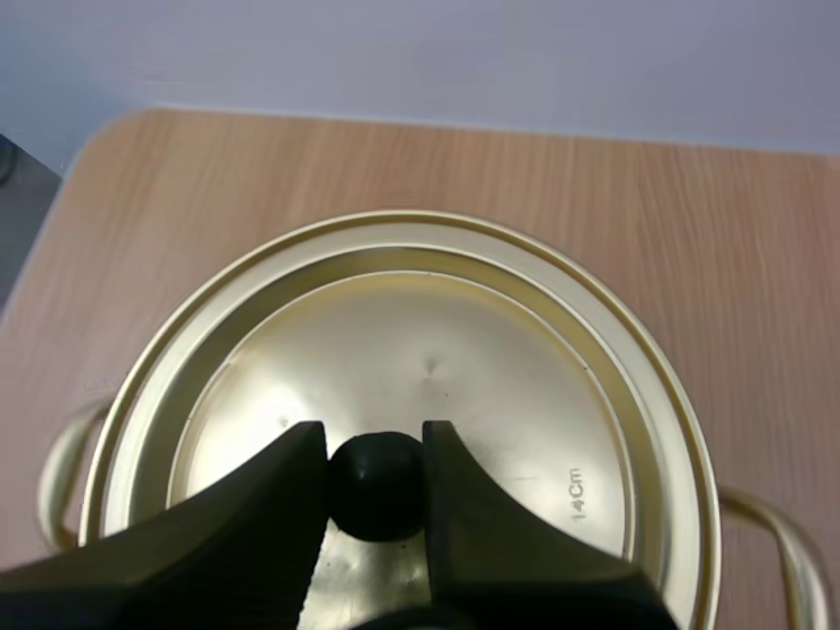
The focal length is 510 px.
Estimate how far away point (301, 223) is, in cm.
27.4
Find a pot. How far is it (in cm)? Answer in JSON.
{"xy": [377, 320], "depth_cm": 15.4}
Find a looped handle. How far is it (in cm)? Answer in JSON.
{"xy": [809, 603], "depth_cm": 19.5}
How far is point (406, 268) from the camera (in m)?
0.158
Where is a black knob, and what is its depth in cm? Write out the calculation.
Location: (374, 473)
Opposite edges: (375, 433), (375, 541)
Apparent span = 541 - 433 = 108 px
True span ~ 2.5 cm
Distance from the camera = focal length * true span / apparent span = 510 * 2.5 / 108 = 11.8 cm
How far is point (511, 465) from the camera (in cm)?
13.8
